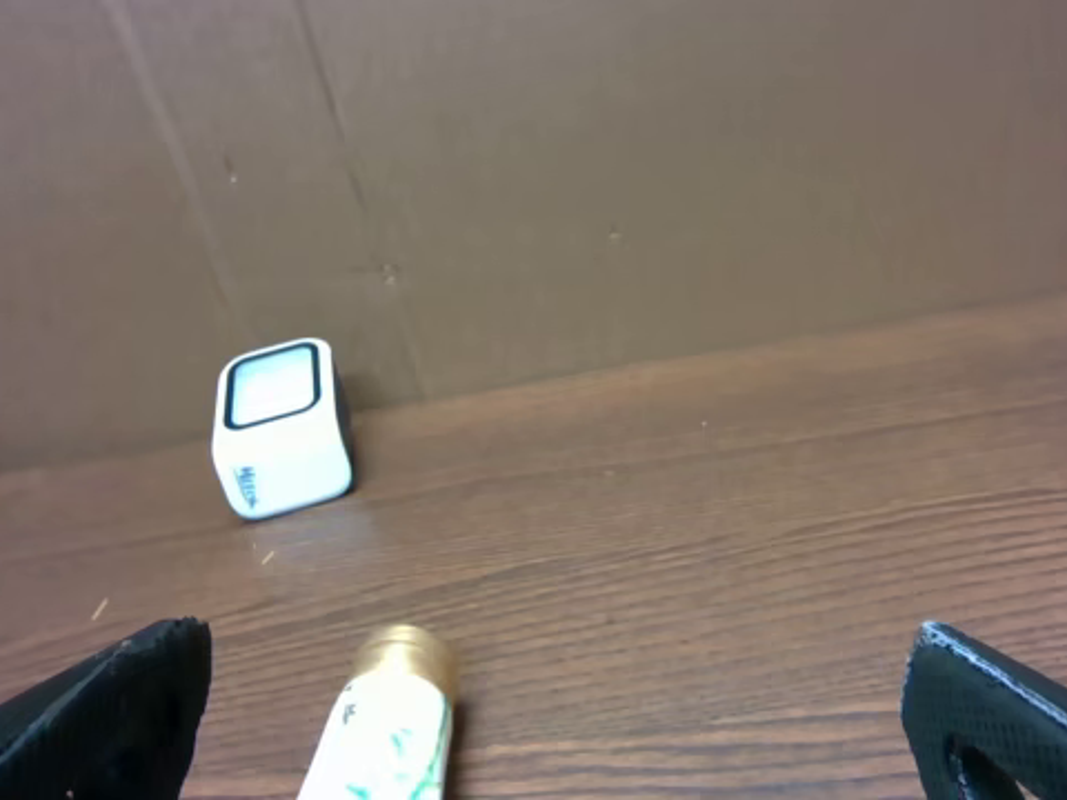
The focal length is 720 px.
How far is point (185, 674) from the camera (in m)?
0.091
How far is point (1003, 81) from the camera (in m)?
0.541
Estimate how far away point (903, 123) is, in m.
0.556
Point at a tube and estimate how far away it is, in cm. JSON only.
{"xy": [383, 752], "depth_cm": 26.5}
